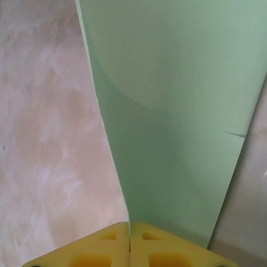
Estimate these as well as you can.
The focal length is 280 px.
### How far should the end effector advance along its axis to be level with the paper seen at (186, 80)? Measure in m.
0.024 m

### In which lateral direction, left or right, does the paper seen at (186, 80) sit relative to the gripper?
right

